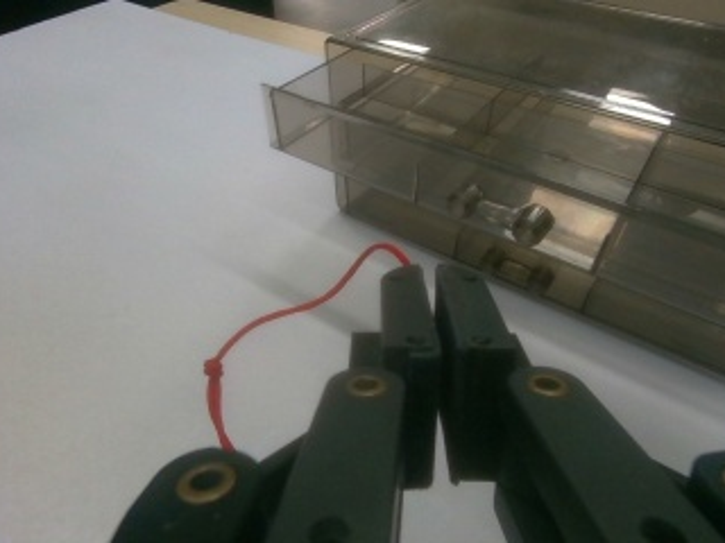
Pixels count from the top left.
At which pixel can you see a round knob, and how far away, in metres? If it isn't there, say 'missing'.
column 504, row 213, 0.168 metres
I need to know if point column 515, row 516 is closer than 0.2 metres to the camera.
Yes.
